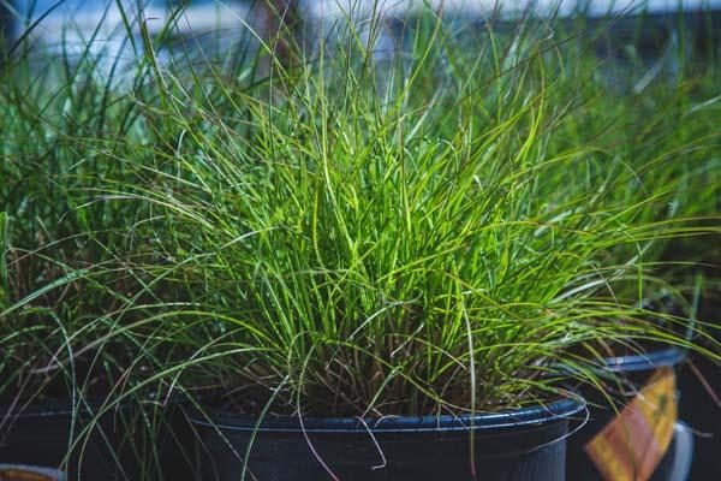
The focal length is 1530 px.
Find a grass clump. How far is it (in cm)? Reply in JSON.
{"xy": [393, 233], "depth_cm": 100.7}
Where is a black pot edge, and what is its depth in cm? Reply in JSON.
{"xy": [400, 422], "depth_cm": 94.7}
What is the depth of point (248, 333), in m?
1.037
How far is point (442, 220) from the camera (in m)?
1.008
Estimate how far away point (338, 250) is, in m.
1.008
